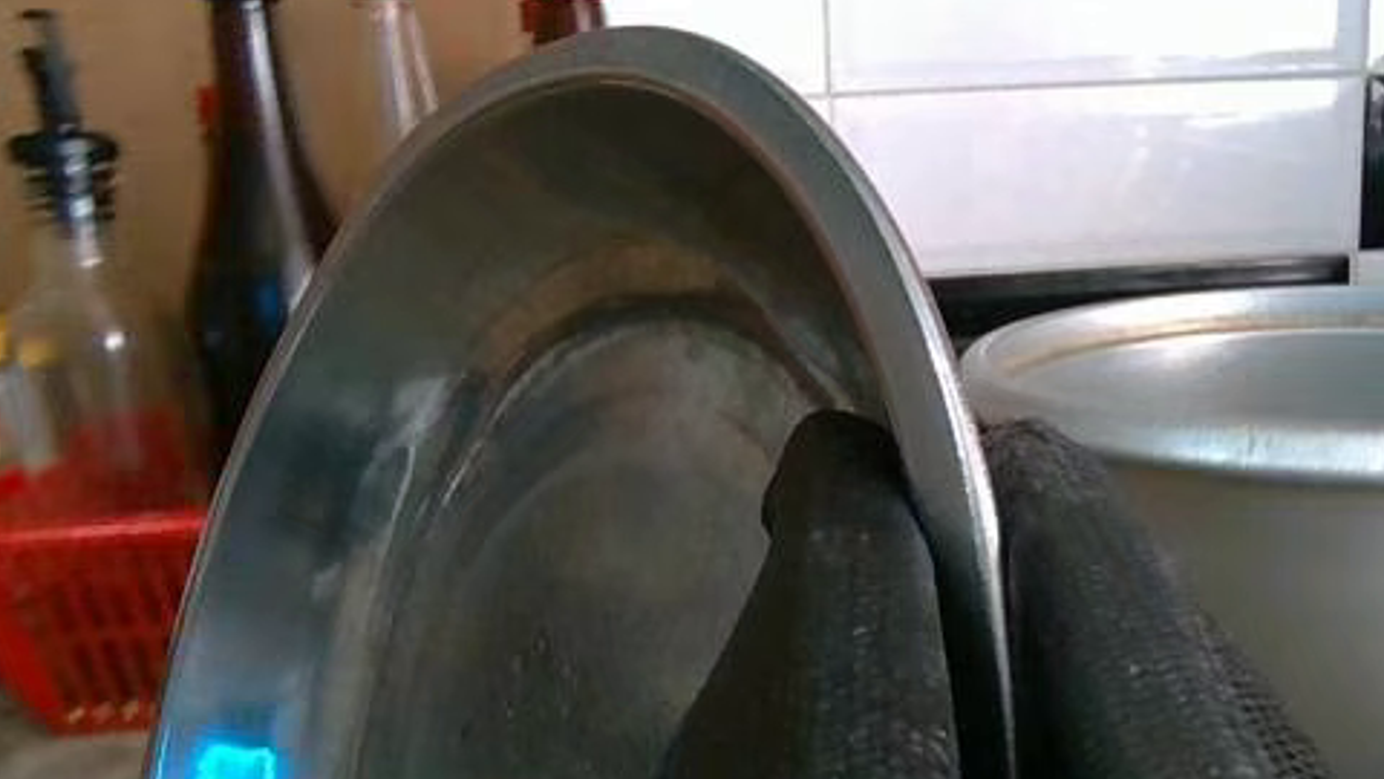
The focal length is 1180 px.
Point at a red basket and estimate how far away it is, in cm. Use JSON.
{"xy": [64, 595], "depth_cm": 38.5}
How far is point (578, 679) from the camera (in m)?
0.164
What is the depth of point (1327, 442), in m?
0.249
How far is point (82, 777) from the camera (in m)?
0.380
